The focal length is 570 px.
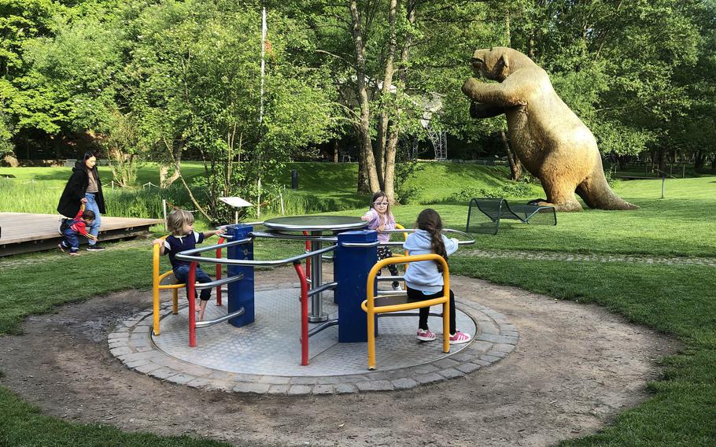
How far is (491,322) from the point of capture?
19.3 feet

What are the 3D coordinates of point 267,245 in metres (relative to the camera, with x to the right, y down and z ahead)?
(-1.75, 0.42, 10.97)

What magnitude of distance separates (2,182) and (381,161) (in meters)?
13.9

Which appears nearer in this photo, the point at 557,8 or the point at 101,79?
the point at 101,79

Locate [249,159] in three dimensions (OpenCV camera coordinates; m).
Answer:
(-2.75, -1.63, 14.48)

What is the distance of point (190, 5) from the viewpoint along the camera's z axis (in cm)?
2436

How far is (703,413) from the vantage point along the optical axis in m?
3.56

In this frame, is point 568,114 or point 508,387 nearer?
point 508,387

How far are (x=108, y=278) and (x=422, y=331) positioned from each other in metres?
4.78

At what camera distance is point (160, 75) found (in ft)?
42.4

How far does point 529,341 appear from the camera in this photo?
5293 millimetres

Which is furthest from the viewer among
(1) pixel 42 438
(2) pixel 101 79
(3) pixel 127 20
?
(3) pixel 127 20

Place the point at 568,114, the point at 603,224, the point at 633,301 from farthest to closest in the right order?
1. the point at 568,114
2. the point at 603,224
3. the point at 633,301

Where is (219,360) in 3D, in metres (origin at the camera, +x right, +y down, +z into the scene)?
(-1.16, 1.14, 4.75)

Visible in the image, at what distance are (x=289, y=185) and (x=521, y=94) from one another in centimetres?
1535

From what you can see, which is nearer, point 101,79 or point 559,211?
point 559,211

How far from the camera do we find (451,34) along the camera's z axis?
22.0m

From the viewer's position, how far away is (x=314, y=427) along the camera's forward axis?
3508 millimetres

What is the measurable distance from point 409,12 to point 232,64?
974cm

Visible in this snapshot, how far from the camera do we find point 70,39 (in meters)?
28.0

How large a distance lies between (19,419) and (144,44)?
48.2ft

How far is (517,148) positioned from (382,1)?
10083 mm

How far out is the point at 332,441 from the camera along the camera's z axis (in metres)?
3.34
